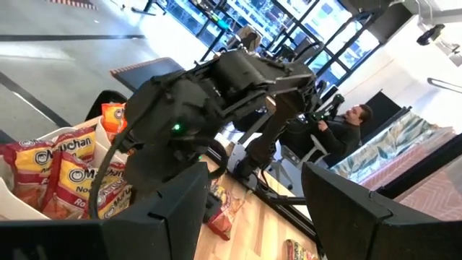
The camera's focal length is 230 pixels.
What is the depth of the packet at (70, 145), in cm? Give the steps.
Physical size ≈ 6.0 cm
Edges: (55, 145), (94, 145)
Size in pixels = 94 - 55 = 39 px
Depth = focal length * physical size / size in pixels = 230 * 6.0 / 39 = 35.4 cm
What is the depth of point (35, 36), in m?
1.91
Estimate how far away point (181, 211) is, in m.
0.07
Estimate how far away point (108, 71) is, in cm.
224.9
